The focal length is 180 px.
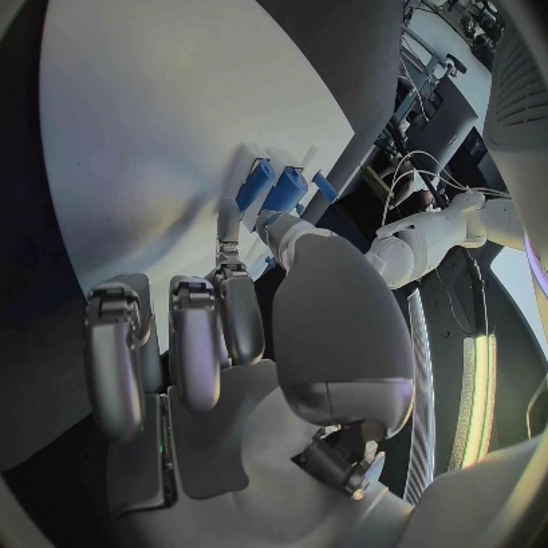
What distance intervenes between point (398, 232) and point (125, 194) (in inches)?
17.90

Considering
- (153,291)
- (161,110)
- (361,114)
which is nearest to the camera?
(161,110)

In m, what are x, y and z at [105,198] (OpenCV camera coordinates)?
(-0.077, -0.026, 0.057)

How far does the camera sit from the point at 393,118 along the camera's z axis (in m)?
0.525

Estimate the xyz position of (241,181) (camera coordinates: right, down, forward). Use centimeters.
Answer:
(-2.3, -5.4, 12.2)

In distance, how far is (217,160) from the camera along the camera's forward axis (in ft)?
0.334

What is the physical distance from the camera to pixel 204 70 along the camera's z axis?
55 millimetres

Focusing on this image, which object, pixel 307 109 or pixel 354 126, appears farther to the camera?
pixel 354 126

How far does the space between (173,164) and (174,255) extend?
0.230 ft

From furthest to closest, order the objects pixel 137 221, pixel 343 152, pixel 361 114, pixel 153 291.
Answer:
1. pixel 343 152
2. pixel 361 114
3. pixel 153 291
4. pixel 137 221

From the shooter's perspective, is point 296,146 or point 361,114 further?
point 361,114

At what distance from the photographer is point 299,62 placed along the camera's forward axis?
0.285 ft

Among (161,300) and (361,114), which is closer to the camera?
(161,300)

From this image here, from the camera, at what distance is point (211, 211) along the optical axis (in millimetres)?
134

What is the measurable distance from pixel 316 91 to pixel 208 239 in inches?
5.75

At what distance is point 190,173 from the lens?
9.2 cm

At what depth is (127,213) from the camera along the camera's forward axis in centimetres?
7.3

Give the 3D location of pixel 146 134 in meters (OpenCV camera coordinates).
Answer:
(-0.054, -0.048, 0.056)

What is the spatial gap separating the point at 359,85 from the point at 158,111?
24.5cm

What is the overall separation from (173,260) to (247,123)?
10.3 centimetres

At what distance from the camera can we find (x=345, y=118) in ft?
0.676

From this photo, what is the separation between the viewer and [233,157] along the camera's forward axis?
0.111 m

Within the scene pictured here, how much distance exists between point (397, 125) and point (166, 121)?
83.5 cm
